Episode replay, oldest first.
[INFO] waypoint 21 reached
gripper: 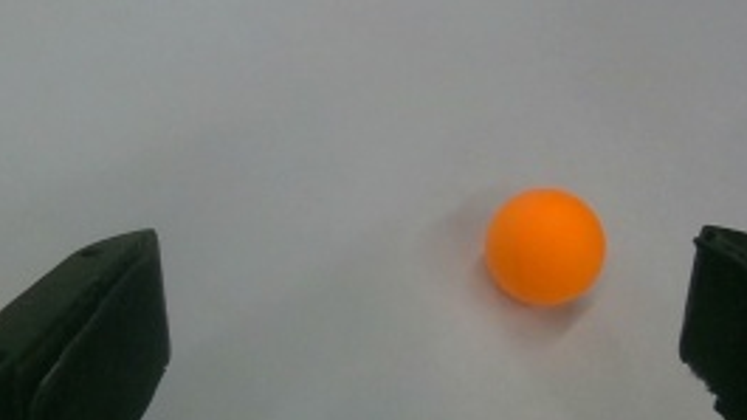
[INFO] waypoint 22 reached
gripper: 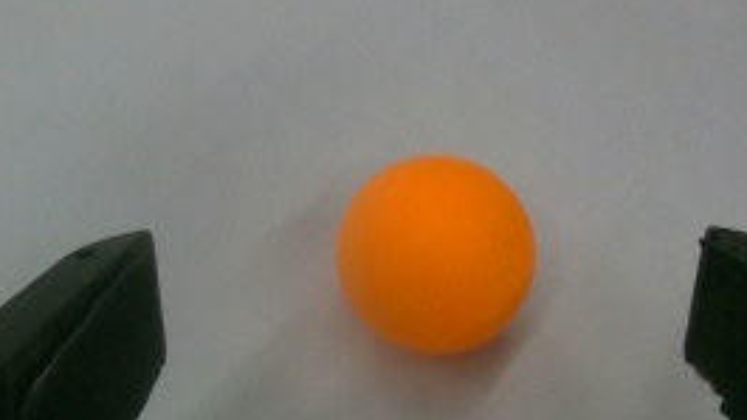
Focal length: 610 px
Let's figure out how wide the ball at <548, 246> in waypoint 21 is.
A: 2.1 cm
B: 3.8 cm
B
